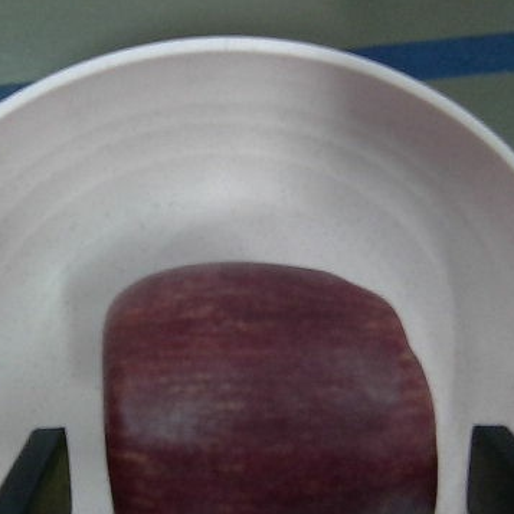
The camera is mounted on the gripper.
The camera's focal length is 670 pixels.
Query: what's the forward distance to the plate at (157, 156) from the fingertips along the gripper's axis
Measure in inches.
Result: 1.0 inches
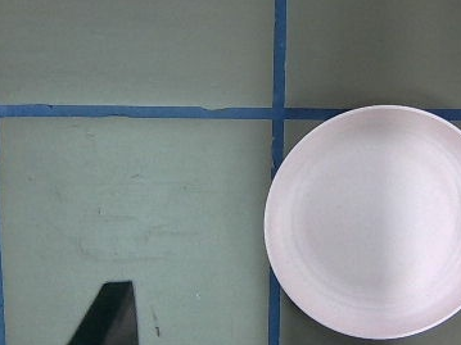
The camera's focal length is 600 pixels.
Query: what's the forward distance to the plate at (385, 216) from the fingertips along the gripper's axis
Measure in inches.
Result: 13.7 inches
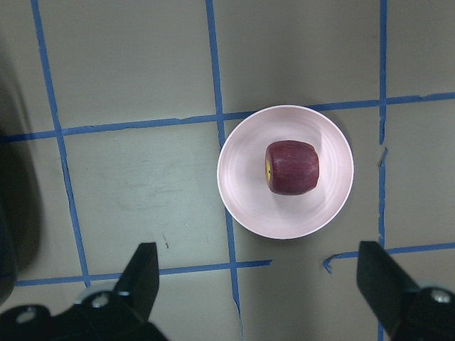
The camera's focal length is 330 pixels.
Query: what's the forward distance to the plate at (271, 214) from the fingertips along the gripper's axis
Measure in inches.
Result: 13.4 inches
